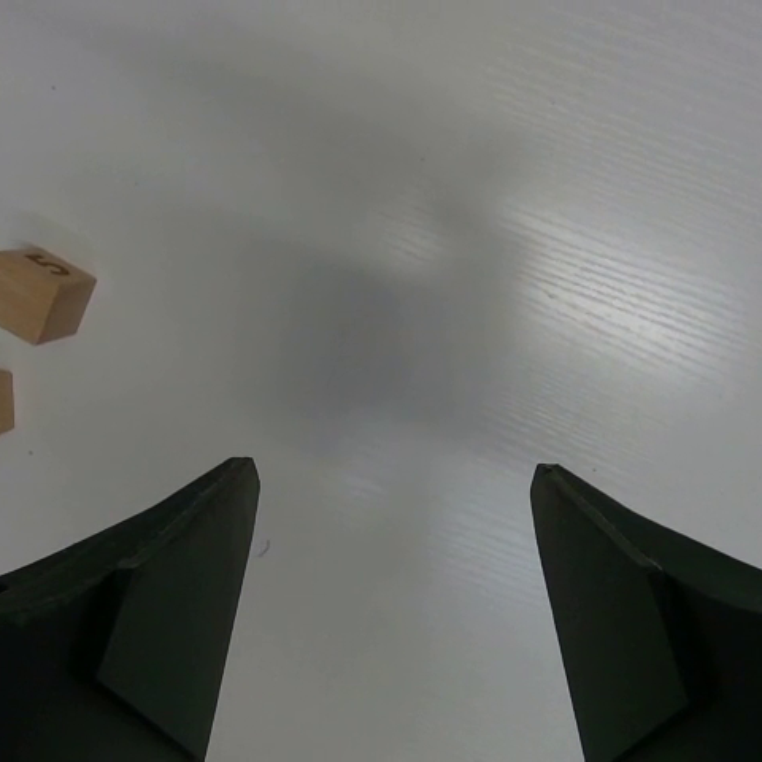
### Please say distance from gripper finger tip until the wood block at (37, 294). I need it in cm. No need to be exact. Spell it out.
nineteen centimetres

